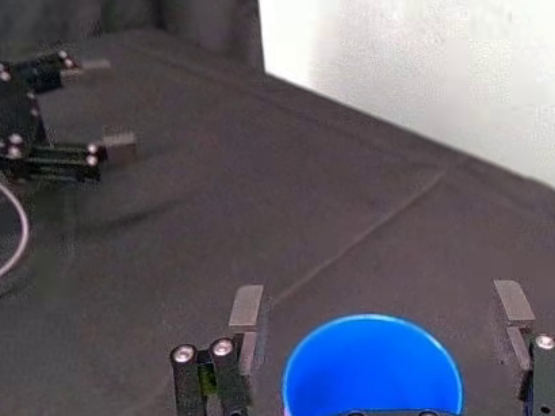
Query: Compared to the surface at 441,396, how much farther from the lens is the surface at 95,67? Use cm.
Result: 20.0 cm
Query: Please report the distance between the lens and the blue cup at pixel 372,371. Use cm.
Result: 22.1 cm
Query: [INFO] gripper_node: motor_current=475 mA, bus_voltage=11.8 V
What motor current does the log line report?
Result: 475 mA
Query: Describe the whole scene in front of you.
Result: Dark fabric covers the surface, with a crease running across it and a white panel or wall at the upper right. My open gripper fingers are at the bottom, with a round blue object between them. Another black gripper with grey fingertips reaches in from the left.
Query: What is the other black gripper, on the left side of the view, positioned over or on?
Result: It is over or on the dark cloth.
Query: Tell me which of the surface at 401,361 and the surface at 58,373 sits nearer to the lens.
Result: The surface at 401,361
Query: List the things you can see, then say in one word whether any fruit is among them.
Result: No
